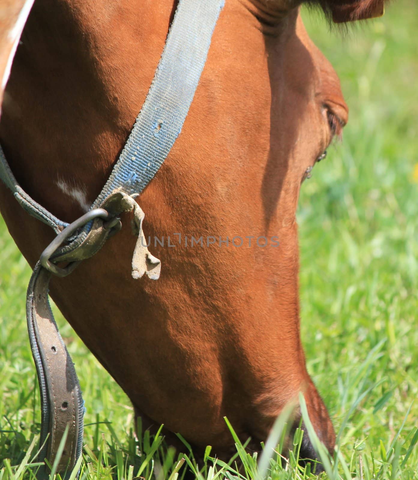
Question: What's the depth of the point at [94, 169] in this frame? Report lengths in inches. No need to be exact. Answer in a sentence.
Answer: Measured from the camera, the point at [94, 169] is 29 inches away.

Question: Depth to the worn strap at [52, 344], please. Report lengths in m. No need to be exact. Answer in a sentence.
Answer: The range from the camera to the worn strap at [52, 344] is 0.77 metres.

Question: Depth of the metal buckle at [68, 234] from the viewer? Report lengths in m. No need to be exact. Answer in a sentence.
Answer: In camera coordinates, the metal buckle at [68, 234] has a depth of 0.72 metres.

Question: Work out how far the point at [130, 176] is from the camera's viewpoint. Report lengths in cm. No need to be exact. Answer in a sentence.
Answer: The z-distance from the camera to the point at [130, 176] is 71 centimetres.

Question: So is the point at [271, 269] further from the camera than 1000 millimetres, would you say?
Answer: No

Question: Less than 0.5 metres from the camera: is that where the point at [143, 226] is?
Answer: No

